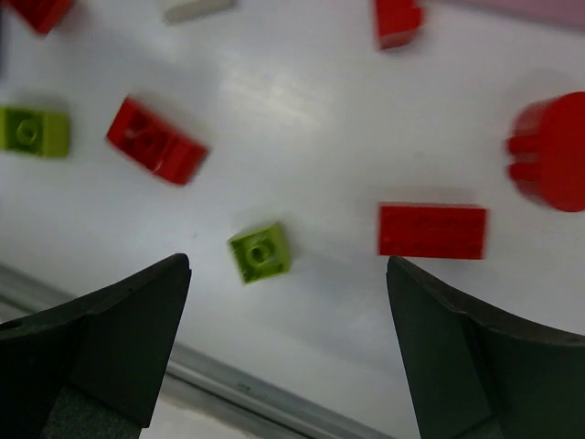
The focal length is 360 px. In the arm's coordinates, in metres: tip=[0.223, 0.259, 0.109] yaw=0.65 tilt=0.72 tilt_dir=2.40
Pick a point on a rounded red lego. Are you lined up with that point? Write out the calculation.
Rounded red lego: pixel (547, 141)
Where the gripper would land if lowered vertically: (314, 222)
Gap right in the image ≈ 0.126 m
Gap up in the image ≈ 0.052 m
Image right, in the arm's axes = (cos(yaw), sin(yaw)) = (cos(0.65), sin(0.65)) = (0.796, 0.605)
Image up, in the arm's axes = (-sin(yaw), cos(yaw)) = (-0.605, 0.796)
Move = gap right × image right + gap up × image up = 0.126 × (0.796, 0.605) + 0.052 × (-0.605, 0.796) = (0.069, 0.118) m
New position = tip + move = (0.223, 0.259) + (0.069, 0.118) = (0.292, 0.377) m
Length of the move = √(0.069² + 0.118²) = 0.137 m
Lined up (within 0.02 m)? 0.137 ≥ 0.02, so no
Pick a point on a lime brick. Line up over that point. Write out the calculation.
Lime brick: pixel (260, 251)
Where the gripper would land if lowered vertically: (314, 222)
Gap right in the image ≈ -0.033 m
Gap up in the image ≈ -0.017 m
Image right, in the arm's axes = (cos(yaw), sin(yaw)) = (cos(0.65), sin(0.65)) = (0.796, 0.605)
Image up, in the arm's axes = (-sin(yaw), cos(yaw)) = (-0.605, 0.796)
Move = gap right × image right + gap up × image up = -0.033 × (0.796, 0.605) + (-0.017) × (-0.605, 0.796) = (-0.016, -0.033) m
New position = tip + move = (0.223, 0.259) + (-0.016, -0.033) = (0.207, 0.226) m
Length of the move = √((-0.016)² + (-0.033)²) = 0.037 m
Lined up before the move (within 0.02 m)? 0.037 ≥ 0.02, so no
